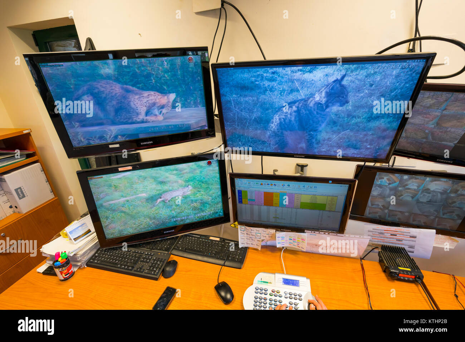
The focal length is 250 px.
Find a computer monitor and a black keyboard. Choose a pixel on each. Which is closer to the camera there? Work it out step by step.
Computer monitor: pixel (319, 105), depth ≈ 92.2 cm
Black keyboard: pixel (135, 258), depth ≈ 123.0 cm
Comparison: 92.2 < 123.0
Answer: computer monitor
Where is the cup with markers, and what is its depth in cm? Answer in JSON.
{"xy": [63, 266], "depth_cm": 114.8}
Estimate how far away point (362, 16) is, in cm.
118.5
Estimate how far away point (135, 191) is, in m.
1.133
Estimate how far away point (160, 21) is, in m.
1.519
